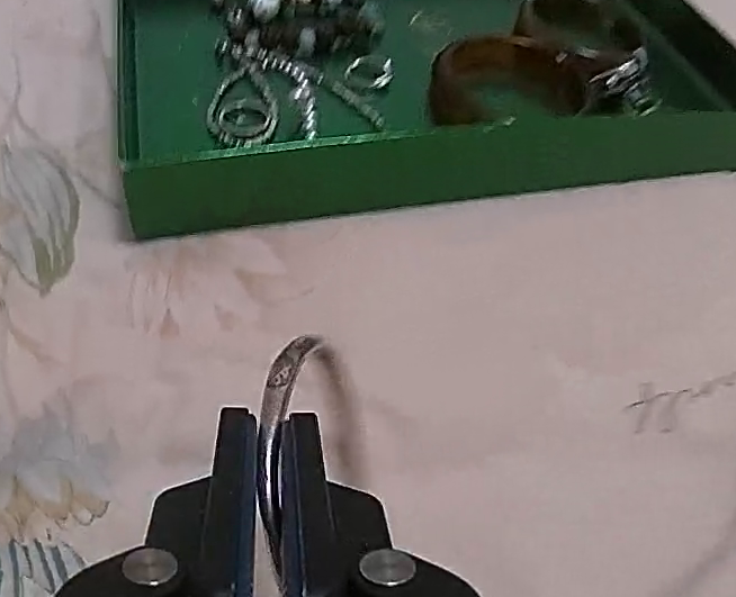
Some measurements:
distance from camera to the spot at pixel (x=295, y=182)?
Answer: 227 millimetres
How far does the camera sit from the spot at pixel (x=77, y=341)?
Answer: 198 millimetres
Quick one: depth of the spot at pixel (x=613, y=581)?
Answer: 174 millimetres
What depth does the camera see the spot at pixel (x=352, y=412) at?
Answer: 198 millimetres
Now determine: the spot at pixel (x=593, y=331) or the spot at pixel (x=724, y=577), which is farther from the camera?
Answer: the spot at pixel (x=593, y=331)
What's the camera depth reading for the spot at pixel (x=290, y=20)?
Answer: 312 millimetres
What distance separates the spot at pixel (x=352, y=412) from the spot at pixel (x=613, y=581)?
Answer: 91 millimetres
